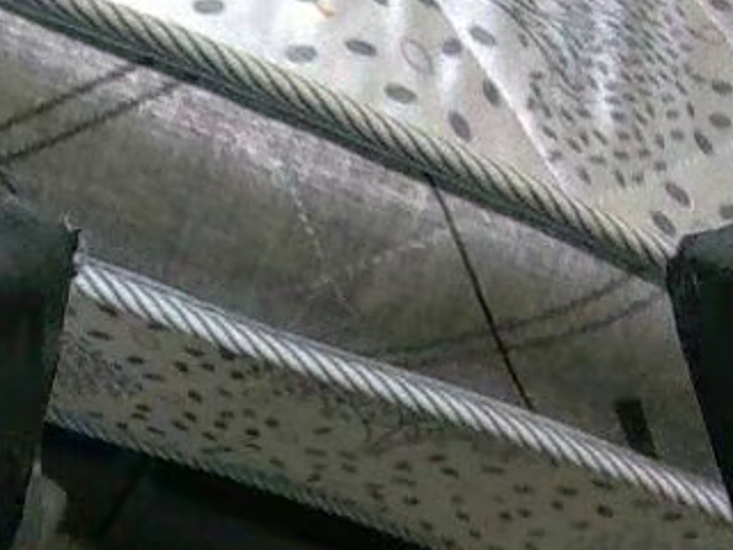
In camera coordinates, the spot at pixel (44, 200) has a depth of 23.4 centimeters.
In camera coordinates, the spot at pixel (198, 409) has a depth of 31.1 centimeters.
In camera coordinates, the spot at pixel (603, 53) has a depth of 28.0 centimeters.
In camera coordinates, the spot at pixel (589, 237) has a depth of 24.7 centimeters.
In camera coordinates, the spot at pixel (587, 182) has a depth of 25.6 centimeters.
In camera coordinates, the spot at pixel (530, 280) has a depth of 24.9 centimeters.
